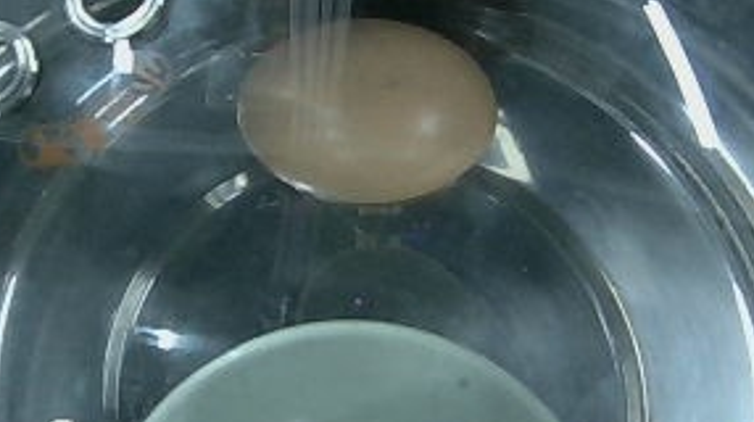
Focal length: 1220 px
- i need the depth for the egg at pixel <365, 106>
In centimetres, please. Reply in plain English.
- From the lens, the egg at pixel <365, 106> is about 28.0 centimetres away.
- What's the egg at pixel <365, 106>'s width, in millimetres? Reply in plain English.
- The real-world width of the egg at pixel <365, 106> is close to 60 millimetres.
